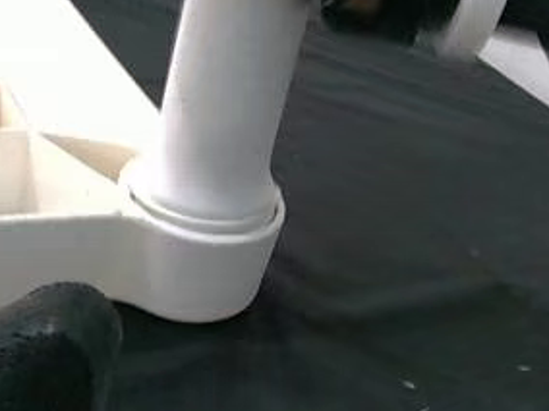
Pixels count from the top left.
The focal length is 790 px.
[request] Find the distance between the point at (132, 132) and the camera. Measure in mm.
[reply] 296 millimetres
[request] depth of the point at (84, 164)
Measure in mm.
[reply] 267 millimetres
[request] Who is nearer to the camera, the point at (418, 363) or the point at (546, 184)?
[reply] the point at (418, 363)
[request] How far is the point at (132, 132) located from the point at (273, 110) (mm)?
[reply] 72 millimetres
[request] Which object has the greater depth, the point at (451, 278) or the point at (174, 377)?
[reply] the point at (451, 278)
